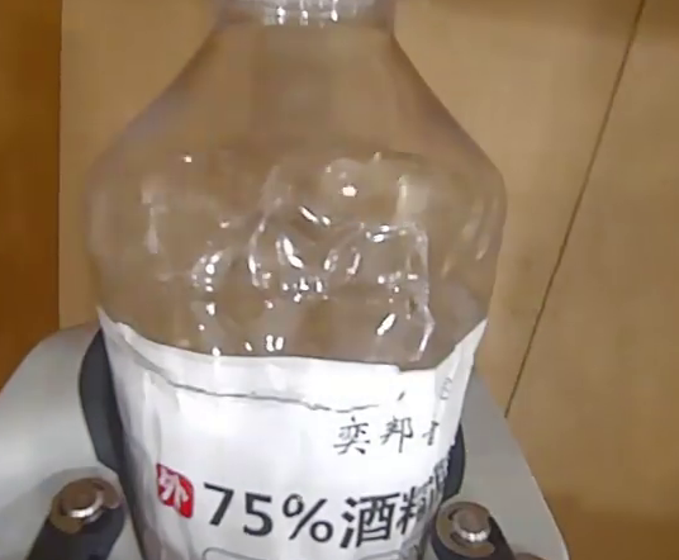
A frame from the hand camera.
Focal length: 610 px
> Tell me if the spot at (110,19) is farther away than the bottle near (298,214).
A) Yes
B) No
A
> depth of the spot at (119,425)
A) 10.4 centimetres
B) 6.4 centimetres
A
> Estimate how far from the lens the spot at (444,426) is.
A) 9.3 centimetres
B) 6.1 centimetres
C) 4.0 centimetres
A
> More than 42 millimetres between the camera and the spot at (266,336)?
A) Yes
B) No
A
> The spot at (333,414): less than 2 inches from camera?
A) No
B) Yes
A
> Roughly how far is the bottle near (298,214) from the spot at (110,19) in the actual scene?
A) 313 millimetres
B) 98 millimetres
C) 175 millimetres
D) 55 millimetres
C
